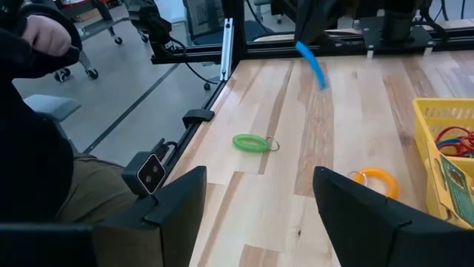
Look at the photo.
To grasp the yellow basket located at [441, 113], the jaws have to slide right.
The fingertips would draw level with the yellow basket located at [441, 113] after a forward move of twenty centimetres.
